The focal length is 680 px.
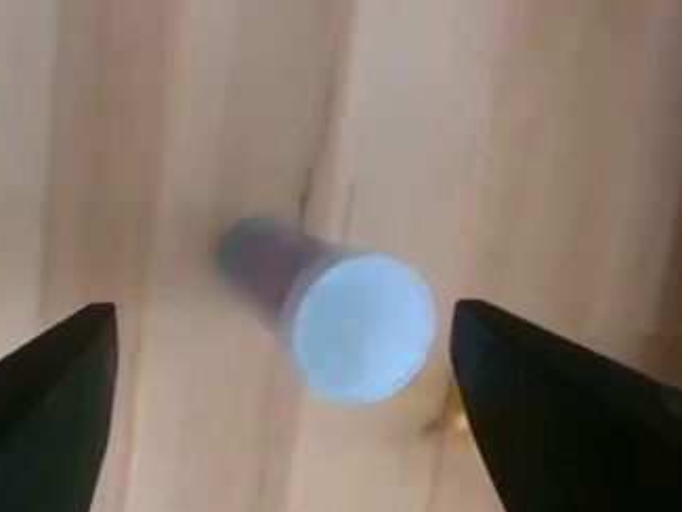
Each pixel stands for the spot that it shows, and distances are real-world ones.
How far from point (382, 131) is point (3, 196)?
0.307 feet

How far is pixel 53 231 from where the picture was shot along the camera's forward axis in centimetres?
14.7

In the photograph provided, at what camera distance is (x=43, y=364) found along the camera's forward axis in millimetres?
78

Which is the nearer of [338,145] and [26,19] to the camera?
[26,19]

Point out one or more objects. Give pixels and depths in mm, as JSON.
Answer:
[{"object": "upright bluish bottle", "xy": [347, 322], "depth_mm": 115}]

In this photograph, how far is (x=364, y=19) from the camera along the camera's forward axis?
0.555 feet

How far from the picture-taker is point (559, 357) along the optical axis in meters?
0.092

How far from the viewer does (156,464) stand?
16.7 centimetres

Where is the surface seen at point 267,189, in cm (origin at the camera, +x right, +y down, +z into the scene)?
(-1.8, -1.6, 16.7)

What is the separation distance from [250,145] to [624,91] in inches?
4.36

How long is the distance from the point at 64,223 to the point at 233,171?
42 mm

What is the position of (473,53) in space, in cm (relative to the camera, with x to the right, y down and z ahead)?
(3.4, -5.3, 18.3)

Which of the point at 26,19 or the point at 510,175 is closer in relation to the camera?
the point at 26,19

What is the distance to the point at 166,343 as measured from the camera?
163mm

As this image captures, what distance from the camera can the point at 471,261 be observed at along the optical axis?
7.63 inches

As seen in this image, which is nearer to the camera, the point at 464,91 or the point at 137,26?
the point at 137,26

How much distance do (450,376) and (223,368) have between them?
0.065 m

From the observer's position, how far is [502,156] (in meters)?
0.192
